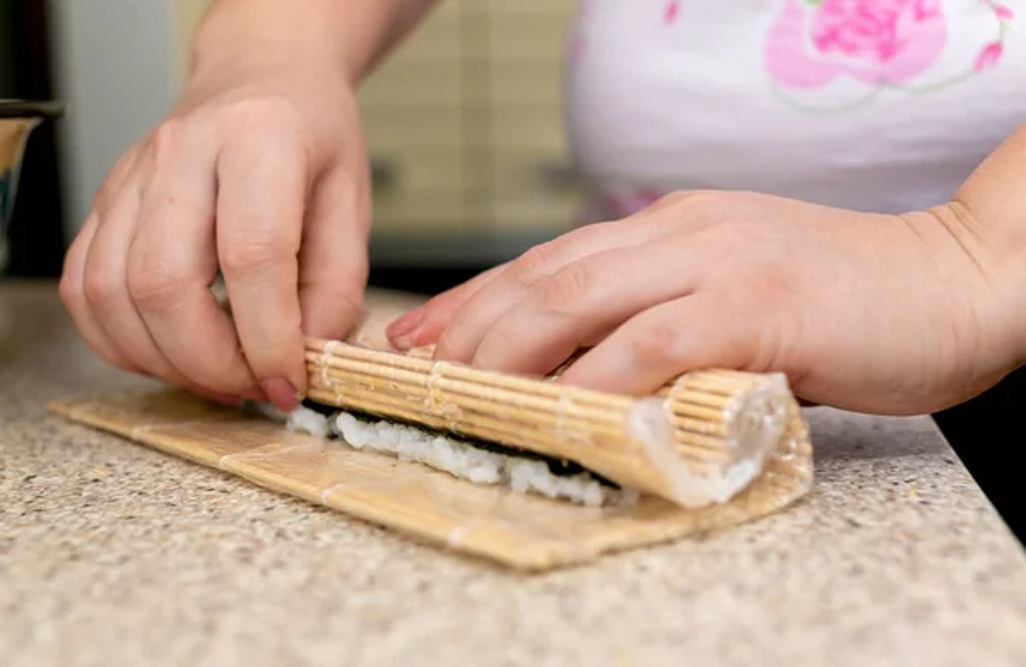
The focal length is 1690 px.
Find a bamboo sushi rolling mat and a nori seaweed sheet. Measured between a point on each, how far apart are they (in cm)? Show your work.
Bamboo sushi rolling mat: pixel (501, 423), depth ~ 50.5 cm
Nori seaweed sheet: pixel (477, 443), depth ~ 53.1 cm
Gap in the image plane ~ 1.1 cm
Depth gap = 53.1 - 50.5 = 2.6 cm
Straight-line distance = sqrt(gap in the image plane**2 + depth gap**2) = sqrt(1.1**2 + 2.6**2) = 2.8 cm
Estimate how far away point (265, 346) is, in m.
0.60
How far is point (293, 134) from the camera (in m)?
0.62
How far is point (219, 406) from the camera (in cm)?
65.7
